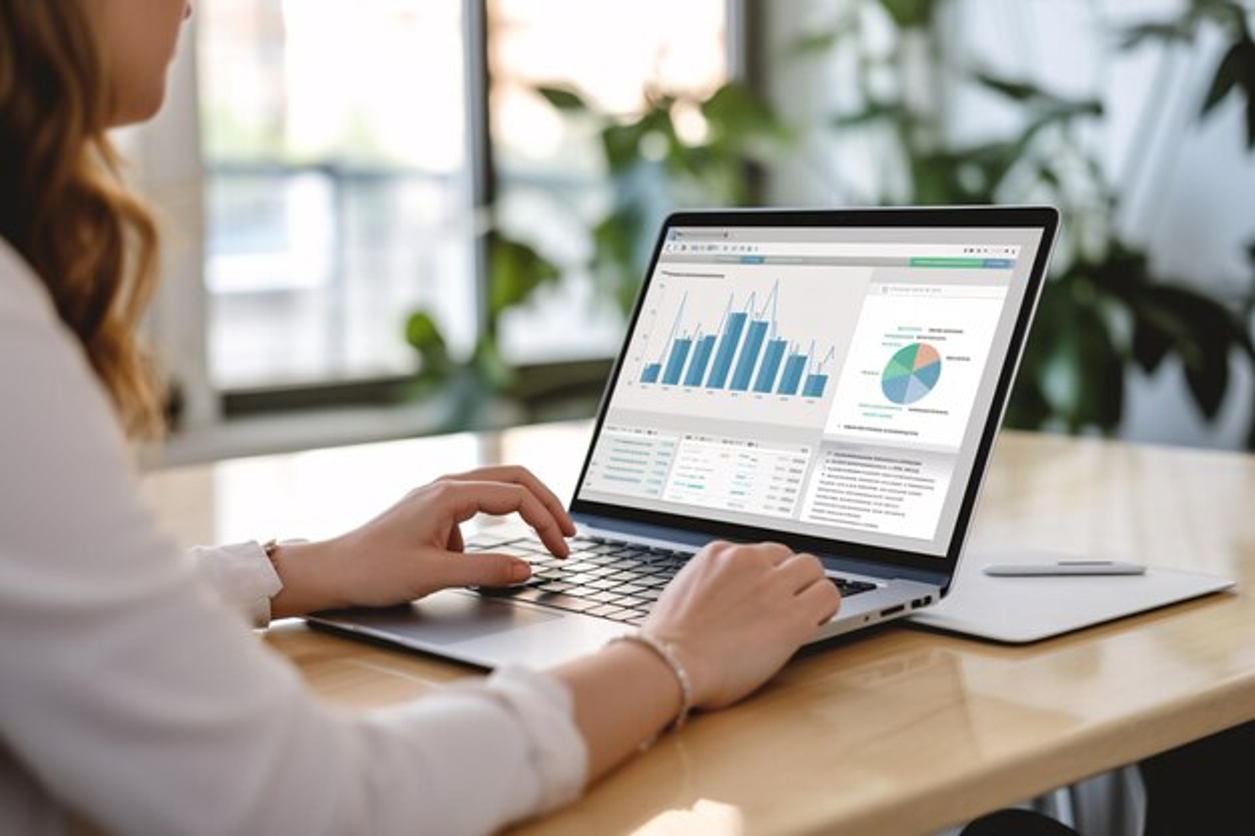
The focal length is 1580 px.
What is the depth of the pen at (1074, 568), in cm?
116.1
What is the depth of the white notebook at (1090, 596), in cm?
108.4
